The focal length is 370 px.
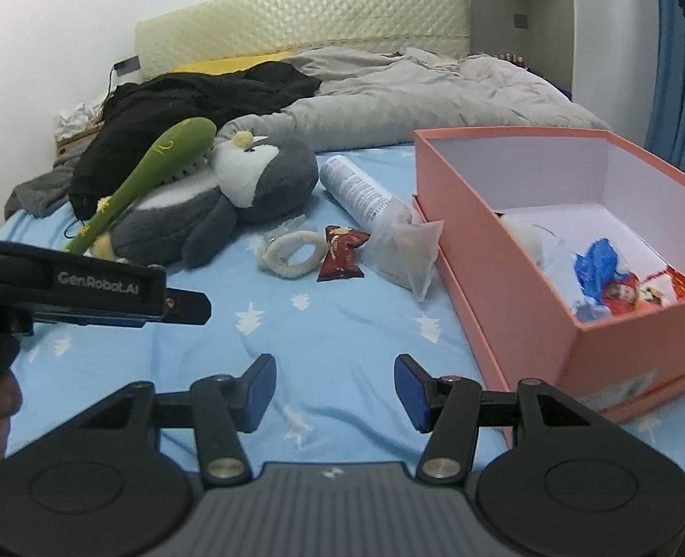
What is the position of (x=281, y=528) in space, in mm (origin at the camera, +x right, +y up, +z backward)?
(-8, -36, -43)

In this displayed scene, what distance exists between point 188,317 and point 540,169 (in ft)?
1.52

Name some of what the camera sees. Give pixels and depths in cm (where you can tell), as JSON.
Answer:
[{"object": "blue sheet", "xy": [329, 335], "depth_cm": 32.0}, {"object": "cream hair tie", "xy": [290, 253]}, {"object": "pink box", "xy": [517, 265], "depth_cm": 19.3}]

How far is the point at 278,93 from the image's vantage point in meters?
0.72

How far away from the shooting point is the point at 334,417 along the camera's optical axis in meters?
0.25

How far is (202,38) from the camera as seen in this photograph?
154.1cm

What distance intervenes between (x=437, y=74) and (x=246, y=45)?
1214 mm

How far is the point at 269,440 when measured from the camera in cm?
23.5

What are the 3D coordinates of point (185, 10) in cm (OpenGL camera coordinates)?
(-82.9, 142.6, -143.7)

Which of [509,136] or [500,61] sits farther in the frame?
[500,61]

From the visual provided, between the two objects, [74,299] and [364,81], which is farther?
[364,81]

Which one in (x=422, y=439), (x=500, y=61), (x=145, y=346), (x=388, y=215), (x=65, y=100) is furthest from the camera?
(x=65, y=100)

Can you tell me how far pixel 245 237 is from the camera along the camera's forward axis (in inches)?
18.38

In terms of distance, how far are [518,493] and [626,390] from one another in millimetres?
198

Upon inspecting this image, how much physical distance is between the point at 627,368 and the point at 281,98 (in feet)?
2.45

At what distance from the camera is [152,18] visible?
1.46 m

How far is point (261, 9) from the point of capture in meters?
1.50

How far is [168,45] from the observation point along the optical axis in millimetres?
1533
